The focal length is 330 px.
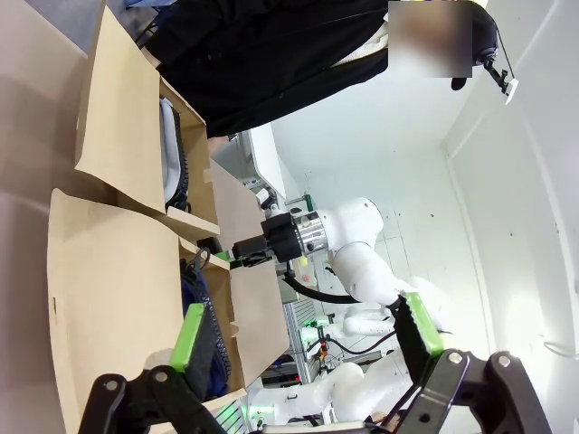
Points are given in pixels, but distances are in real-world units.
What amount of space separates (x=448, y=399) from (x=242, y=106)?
2.572 ft

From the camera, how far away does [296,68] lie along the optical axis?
2.270 feet

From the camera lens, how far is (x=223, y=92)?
2.370 feet

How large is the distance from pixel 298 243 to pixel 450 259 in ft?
9.643

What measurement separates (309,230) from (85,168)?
460 millimetres

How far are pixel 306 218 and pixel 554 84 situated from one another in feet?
5.916

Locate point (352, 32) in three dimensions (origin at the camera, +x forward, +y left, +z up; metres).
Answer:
(0.647, -0.142, 0.428)

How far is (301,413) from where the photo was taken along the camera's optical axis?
93.9cm

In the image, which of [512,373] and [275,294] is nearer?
[512,373]

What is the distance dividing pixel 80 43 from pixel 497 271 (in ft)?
11.504

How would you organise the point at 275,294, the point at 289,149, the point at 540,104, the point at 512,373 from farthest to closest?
the point at 289,149, the point at 540,104, the point at 275,294, the point at 512,373

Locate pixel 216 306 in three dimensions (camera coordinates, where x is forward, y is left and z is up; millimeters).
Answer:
(568, 131, -153)

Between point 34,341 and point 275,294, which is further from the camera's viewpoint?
point 275,294

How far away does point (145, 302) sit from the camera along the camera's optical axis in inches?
12.70

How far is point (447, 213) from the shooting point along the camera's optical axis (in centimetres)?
317.2

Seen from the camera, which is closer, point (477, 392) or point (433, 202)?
point (477, 392)

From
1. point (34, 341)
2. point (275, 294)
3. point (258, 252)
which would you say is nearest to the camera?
point (34, 341)

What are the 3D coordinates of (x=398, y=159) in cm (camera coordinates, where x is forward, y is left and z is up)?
(341.5, -119.1, 67.9)

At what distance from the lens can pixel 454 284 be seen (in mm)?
3003

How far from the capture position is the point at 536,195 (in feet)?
5.908

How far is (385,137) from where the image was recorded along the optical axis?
10.223 feet

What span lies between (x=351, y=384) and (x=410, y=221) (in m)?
2.593

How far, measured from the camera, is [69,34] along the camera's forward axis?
1.137m
